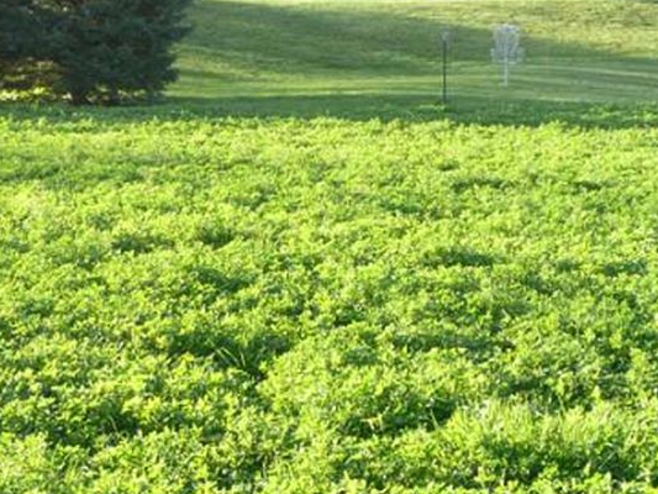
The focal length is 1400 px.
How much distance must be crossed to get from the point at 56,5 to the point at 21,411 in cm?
1594

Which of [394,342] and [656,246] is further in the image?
[656,246]

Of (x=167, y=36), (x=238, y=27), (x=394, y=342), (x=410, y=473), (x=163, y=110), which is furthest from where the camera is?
(x=238, y=27)

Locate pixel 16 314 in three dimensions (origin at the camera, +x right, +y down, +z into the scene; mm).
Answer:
(-1728, 376, 7697)

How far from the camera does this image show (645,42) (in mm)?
32039

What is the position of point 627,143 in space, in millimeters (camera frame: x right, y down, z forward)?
(3136, -1098, 15007)

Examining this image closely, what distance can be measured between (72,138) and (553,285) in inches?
284

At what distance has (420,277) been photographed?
875 cm

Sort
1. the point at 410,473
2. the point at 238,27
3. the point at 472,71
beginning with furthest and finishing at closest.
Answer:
1. the point at 238,27
2. the point at 472,71
3. the point at 410,473

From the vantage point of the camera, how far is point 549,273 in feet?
29.5

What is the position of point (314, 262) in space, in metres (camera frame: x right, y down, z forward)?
(-0.10, 0.10, 9.11)

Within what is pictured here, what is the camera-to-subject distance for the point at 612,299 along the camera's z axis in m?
8.50

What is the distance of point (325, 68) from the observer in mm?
28766

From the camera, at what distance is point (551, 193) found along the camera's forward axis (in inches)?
464

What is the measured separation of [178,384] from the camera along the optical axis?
6797mm

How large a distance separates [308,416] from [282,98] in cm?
1448

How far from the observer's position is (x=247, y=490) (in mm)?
5715

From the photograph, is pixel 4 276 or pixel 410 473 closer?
pixel 410 473

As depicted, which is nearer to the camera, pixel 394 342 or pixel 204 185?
pixel 394 342

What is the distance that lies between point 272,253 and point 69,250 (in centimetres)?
132

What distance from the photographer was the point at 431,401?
268 inches

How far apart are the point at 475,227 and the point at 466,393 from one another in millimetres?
3425

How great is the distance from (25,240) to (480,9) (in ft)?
89.4
